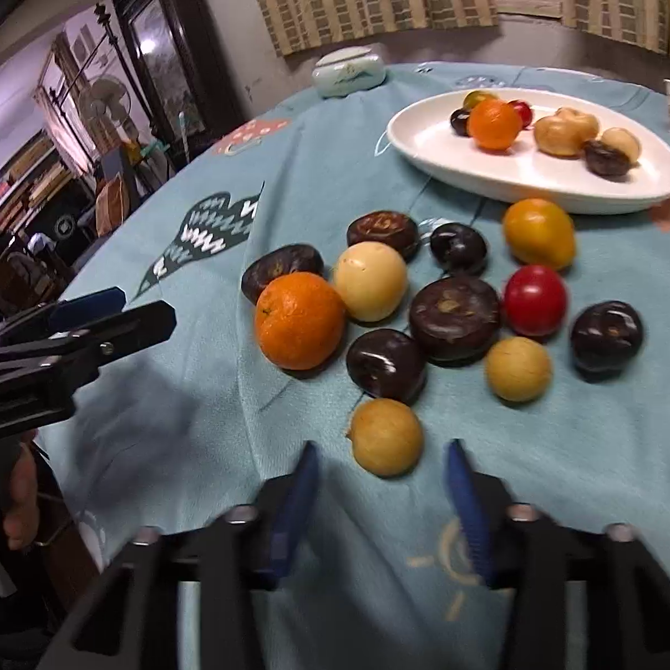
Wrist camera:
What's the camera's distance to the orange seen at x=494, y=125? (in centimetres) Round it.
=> 21 centimetres
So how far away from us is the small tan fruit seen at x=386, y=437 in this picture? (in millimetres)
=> 113 millimetres
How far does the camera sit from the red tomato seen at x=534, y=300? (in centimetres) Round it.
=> 13 centimetres
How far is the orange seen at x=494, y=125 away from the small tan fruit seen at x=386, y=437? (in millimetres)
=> 245 millimetres
